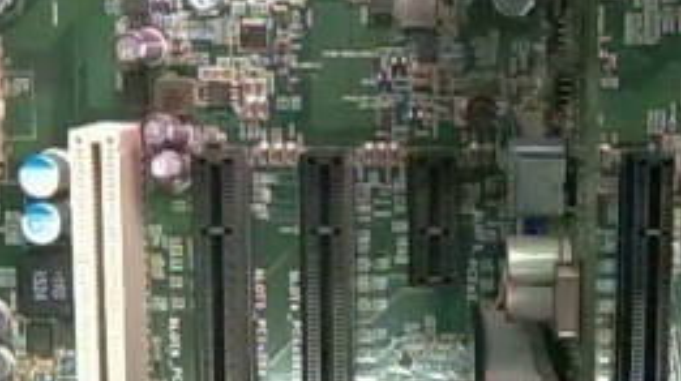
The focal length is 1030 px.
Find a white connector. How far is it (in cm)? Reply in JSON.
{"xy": [105, 152], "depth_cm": 18.7}
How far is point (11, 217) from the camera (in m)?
0.199
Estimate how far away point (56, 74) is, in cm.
19.7
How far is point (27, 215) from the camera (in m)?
0.193
